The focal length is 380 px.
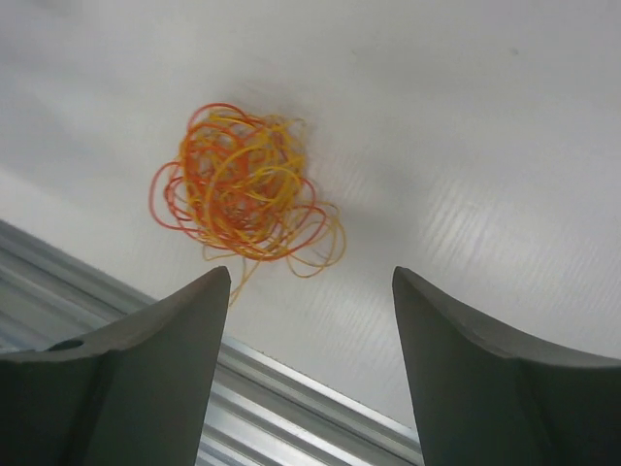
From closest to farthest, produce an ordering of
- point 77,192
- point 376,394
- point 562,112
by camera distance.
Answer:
point 562,112, point 376,394, point 77,192

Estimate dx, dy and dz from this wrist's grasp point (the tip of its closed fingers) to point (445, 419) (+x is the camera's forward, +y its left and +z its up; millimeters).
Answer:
(-56, -35, -27)

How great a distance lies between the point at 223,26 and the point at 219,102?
5.2cm

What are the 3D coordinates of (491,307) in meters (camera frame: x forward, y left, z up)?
(0.255, -0.122, -0.047)

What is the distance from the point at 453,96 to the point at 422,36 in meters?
0.044

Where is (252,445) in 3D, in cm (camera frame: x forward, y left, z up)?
(30.2, 4.7, -16.6)

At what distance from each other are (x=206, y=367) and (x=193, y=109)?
0.214 metres

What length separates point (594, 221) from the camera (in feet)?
0.781

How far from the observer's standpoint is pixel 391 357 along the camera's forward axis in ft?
0.894

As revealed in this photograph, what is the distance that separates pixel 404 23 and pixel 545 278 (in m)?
0.190

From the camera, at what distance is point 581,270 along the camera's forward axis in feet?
0.795

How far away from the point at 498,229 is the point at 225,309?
189mm

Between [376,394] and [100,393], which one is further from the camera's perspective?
[376,394]

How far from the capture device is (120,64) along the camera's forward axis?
284mm

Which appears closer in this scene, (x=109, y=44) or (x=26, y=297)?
(x=109, y=44)

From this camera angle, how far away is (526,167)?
24.1 centimetres

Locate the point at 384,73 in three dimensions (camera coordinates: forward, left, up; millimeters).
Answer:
(250, -48, 109)

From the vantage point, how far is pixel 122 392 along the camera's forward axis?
69 millimetres

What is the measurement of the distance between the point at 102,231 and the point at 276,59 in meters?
0.192

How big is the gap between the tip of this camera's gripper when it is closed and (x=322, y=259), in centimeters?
12.4

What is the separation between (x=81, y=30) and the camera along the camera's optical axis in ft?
0.940

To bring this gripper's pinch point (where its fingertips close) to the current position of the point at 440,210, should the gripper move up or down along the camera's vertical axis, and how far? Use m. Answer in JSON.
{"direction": "up", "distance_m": 0.036}

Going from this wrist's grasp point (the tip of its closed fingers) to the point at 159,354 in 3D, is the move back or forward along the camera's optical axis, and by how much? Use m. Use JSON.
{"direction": "back", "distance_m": 0.064}

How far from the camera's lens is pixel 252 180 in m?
0.231

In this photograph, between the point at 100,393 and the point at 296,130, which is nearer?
the point at 100,393

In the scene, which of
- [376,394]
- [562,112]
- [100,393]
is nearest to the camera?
[100,393]

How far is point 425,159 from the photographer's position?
252mm
